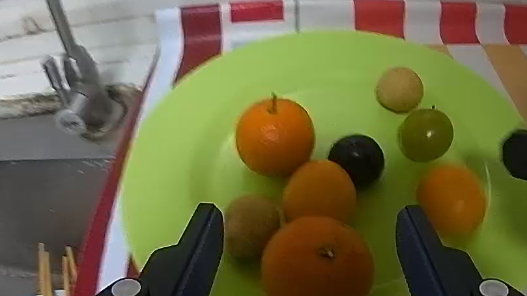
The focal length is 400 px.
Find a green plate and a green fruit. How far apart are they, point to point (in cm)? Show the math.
Green plate: pixel (182, 161), depth ≈ 20.1 cm
Green fruit: pixel (428, 131), depth ≈ 19.6 cm
Difference across the image ≈ 12.8 cm
Depth difference = 20.1 - 19.6 = 0.5 cm
Total distance = √(difference across the image² + depth difference²) = √(12.8² + 0.5²) = 12.8 cm
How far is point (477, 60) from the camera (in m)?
0.286
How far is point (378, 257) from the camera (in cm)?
17.1
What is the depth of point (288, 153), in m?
0.189
